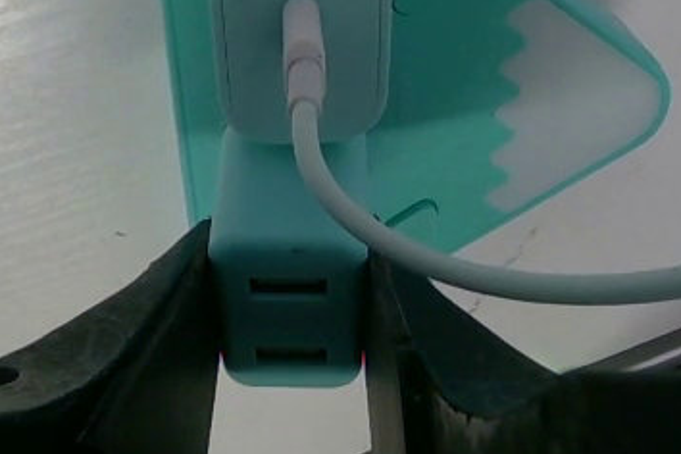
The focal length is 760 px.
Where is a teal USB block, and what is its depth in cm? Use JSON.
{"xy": [289, 266], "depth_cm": 12.0}
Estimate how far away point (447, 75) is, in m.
0.165
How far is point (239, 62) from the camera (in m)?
0.117
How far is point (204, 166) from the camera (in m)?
0.175
